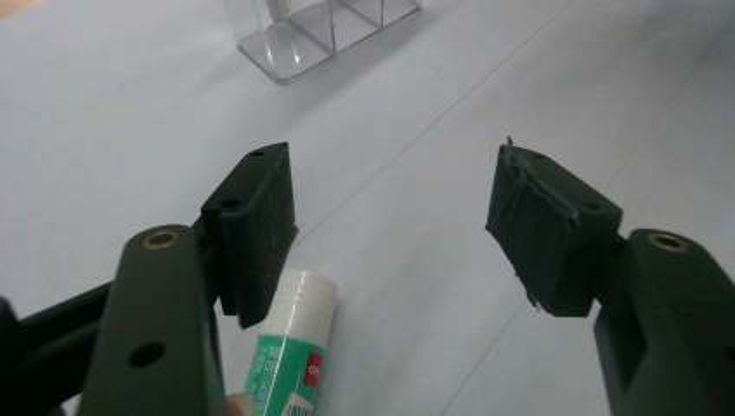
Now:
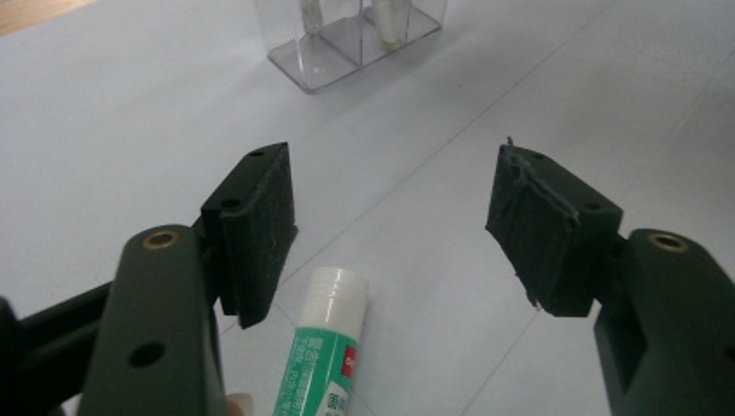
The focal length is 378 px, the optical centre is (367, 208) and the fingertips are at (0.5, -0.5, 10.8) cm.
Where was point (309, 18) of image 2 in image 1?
[277, 5]
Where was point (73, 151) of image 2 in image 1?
[35, 154]
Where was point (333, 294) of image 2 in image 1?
[296, 299]
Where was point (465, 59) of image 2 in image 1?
[445, 41]
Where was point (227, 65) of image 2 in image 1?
[196, 57]
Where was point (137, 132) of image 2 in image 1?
[102, 131]
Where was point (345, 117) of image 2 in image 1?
[319, 106]
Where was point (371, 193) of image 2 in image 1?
[345, 187]
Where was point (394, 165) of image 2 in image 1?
[369, 156]
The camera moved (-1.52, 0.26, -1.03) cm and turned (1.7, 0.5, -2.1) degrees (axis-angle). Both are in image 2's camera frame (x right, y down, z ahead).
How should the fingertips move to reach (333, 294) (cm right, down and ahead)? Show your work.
Same point in image 1: (296, 299)
Lens distortion: small
With the camera's turn undone = (296, 299) rotated by (-1.7, -0.5, 2.1) degrees = (289, 308)
Disparity in x = 289 - 333 = -44 px
Pixels from centre = 289 - 367 = -78 px
Depth = (focal length * move right - pixels from centre * move ahead) / disparity = (378 * (-1.52) - (-78) * (-1.03)) / (-44) = (-574.56 - 80.34) / (-44) = -654.9 / (-44) = 14.9 cm
Right of the camera = (x - centre x) * depth / focal length = (333 - 367) * 14.9 / 378 = -1.3 cm
Down from the camera = (y - centre y) * depth / focal length = (294 - 208) * 14.9 / 378 = 3.4 cm
From the fingertips = (right, down, depth) - fingertips = (-1.3, 3.4, 14.9) - (0.5, -0.5, 10.8) = (-1.8, 3.9, 4.1) cm
Between the fingers? no
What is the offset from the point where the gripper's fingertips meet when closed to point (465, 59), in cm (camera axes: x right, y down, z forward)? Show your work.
Same point in image 1: (445, 41)
Lens distortion: small
With the camera's turn undone = (445, 41) rotated by (-1.7, -0.5, 2.1) degrees = (446, 57)
Disparity in x = 446 - 465 = -19 px
Pixels from centre = 446 - 367 = 79 px
Depth = (focal length * move right - pixels from centre * move ahead) / disparity = (378 * (-1.52) - 79 * (-1.03)) / (-19) = (-574.56 - (-81.37)) / (-19) = -493.19 / (-19) = 26.0 cm
Right of the camera = (x - centre x) * depth / focal length = (465 - 367) * 26.0 / 378 = 6.7 cm
Down from the camera = (y - centre y) * depth / focal length = (59 - 208) * 26.0 / 378 = -10.2 cm
From the fingertips = (right, down, depth) - fingertips = (6.7, -10.2, 26.0) - (0.5, -0.5, 10.8) = (6.2, -9.7, 15.2) cm
Between the fingers? no
